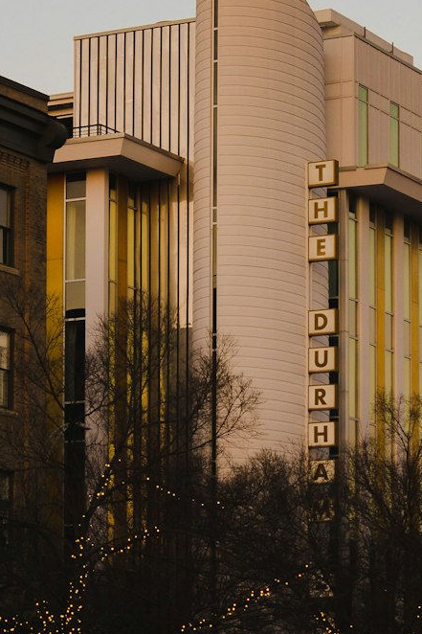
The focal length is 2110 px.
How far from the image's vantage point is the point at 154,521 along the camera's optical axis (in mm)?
47664

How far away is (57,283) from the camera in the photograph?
77.6 metres

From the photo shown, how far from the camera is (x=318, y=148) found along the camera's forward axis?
79.7m

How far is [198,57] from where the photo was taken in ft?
257

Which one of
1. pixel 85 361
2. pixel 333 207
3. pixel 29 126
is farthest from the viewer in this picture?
pixel 333 207

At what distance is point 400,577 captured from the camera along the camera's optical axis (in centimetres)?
4861

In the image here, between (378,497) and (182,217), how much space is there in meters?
29.6

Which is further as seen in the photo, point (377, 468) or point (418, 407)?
point (418, 407)

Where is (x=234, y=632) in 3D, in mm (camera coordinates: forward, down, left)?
(54541, 8082, -618)

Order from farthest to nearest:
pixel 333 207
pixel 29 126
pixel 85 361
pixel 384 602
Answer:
pixel 333 207 > pixel 29 126 > pixel 384 602 > pixel 85 361

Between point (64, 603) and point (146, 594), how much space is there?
15214 mm

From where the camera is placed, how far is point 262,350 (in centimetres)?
7611

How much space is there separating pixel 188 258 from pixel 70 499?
37040 millimetres

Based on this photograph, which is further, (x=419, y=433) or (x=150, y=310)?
(x=419, y=433)

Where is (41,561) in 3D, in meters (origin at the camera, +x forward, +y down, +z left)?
(35.00, 4.02, 2.79)

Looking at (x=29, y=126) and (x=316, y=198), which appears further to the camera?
(x=316, y=198)

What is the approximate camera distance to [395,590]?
48378mm

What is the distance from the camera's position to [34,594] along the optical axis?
3342 cm

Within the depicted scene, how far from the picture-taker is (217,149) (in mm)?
77314

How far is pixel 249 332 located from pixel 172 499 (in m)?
27.8

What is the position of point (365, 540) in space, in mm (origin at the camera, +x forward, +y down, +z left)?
(51951, 5474, -3780)

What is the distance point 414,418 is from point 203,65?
22.3 m

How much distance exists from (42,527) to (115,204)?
1552 inches
